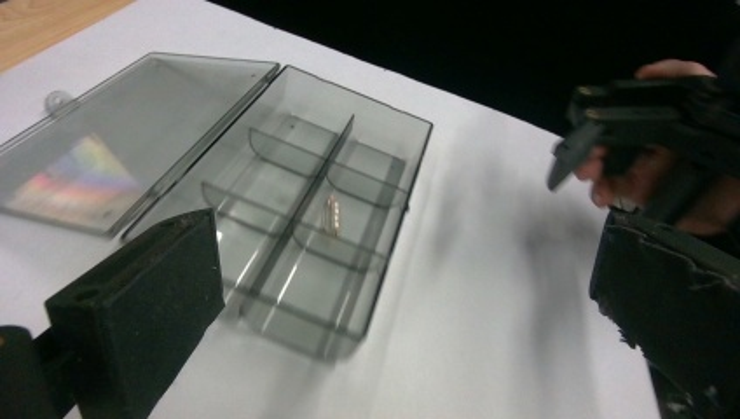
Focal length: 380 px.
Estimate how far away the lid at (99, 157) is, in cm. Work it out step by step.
Actual size ≈ 18.0 cm
Edges: (23, 217), (223, 60)
Size in the image = √((223 - 23)² + (217 - 60)²) = 254 px
Distance from the camera = focal length × actual size / size in the image = 380 × 18.0 / 254 = 26.9 cm
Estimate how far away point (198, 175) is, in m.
0.225
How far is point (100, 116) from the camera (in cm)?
27.3
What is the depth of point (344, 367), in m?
0.209
